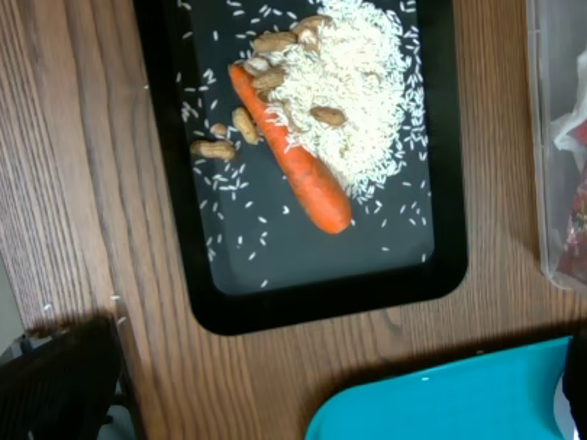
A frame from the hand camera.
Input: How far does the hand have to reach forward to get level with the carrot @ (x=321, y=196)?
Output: Approx. 8.0 inches.
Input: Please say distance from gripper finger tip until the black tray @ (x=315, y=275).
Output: 10.0 inches.
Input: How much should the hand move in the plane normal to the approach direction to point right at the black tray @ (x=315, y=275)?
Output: Move the gripper 0.8 inches left and 5.6 inches down.
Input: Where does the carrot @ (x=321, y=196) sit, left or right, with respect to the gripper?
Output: Easy: left.
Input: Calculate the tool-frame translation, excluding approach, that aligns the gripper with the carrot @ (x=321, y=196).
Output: In the gripper's frame, pointing the fingers straight at the carrot @ (x=321, y=196) calls for a shift of 0.6 inches left and 2.9 inches down.
